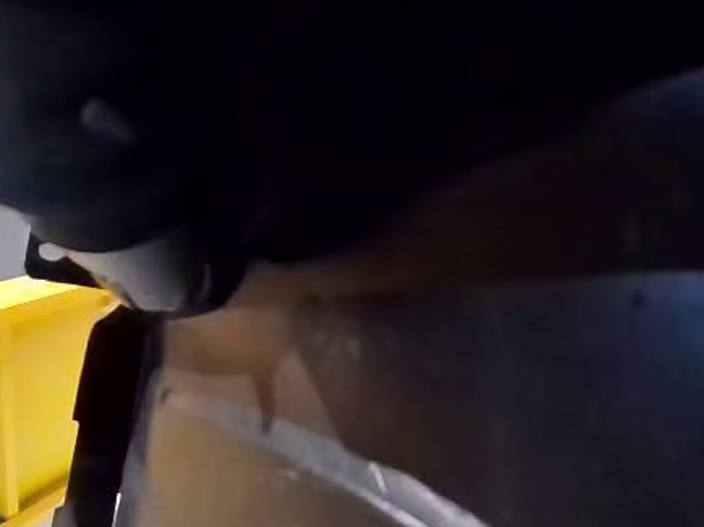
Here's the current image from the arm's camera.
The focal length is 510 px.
Query: distance from camera to point (657, 243)? Tell me briefly.
Result: Roughly 82 mm.
Query: If I'm looking through this camera, how far away is point (670, 112)? Tell me briefly.
Result: Depth: 95 mm.
Query: I want to know how far point (120, 222) is from the camera. Tell me briefly.
Result: Roughly 93 mm.
